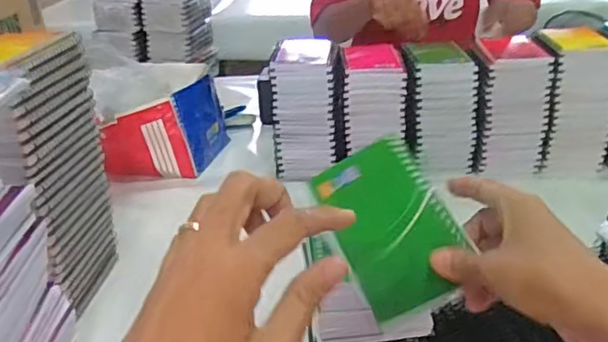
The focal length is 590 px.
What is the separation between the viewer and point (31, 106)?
547mm

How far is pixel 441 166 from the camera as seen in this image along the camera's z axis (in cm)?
88.2

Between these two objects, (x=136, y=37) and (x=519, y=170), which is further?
(x=136, y=37)

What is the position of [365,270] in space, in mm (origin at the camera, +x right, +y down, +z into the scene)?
(42, 68, 401)

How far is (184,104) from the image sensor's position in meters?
0.876

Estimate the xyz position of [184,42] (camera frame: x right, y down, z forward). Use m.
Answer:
(-0.220, -0.238, 1.079)

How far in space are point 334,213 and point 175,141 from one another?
618mm

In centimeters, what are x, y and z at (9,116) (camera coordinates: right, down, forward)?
(-26.0, -4.9, 51.6)

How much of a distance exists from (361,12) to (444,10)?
243mm

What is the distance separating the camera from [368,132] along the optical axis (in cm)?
83.7

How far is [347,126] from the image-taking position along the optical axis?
2.745ft

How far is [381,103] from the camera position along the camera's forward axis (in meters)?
0.820

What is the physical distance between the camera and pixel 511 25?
103.3 cm

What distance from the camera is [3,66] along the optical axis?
20.44 inches

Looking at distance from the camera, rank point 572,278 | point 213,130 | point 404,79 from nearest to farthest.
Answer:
point 572,278
point 404,79
point 213,130

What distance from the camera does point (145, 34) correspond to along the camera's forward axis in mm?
1088

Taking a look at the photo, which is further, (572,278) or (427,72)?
(427,72)

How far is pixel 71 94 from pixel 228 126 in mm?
479

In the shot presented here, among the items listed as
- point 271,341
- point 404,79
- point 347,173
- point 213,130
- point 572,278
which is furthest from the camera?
point 213,130

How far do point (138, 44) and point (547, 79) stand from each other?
71.3 cm

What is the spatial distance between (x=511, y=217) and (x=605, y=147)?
0.591m

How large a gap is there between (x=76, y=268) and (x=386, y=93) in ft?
1.491

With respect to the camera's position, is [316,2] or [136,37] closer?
[136,37]
